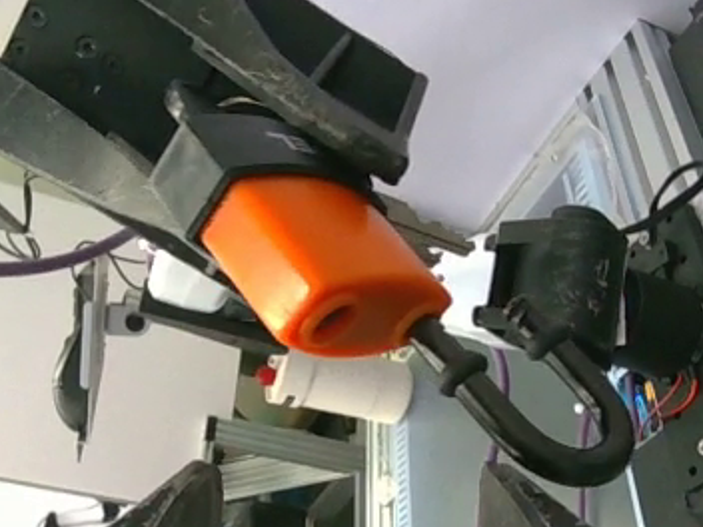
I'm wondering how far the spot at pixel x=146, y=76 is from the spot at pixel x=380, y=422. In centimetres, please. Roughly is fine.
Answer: Just about 82 centimetres.
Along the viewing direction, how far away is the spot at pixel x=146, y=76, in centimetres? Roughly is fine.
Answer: It's about 22 centimetres away.
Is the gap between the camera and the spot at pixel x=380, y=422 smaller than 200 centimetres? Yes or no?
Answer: Yes
